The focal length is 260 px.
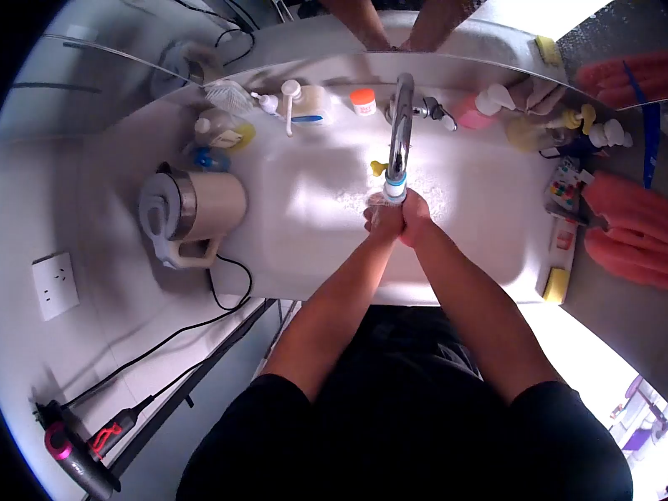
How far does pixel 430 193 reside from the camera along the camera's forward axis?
2.107 ft

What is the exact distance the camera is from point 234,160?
22.72 inches

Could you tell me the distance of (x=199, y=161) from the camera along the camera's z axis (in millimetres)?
488

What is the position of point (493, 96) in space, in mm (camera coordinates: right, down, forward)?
(246, -254, 297)

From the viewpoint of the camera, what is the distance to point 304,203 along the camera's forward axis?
689 millimetres

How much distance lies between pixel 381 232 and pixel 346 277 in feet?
0.41

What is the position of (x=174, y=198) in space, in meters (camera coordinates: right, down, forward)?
(-0.270, -0.087, 0.363)

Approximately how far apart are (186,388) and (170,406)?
0.08m

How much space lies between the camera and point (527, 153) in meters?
0.44

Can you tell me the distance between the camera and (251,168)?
1.921 ft

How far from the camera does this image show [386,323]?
523mm

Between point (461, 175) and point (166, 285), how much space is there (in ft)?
2.48

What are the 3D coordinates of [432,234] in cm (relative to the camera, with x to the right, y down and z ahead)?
(17.8, -3.1, 44.1)

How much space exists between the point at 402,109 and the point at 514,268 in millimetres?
494

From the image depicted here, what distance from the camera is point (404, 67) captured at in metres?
0.37

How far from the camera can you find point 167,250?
386mm
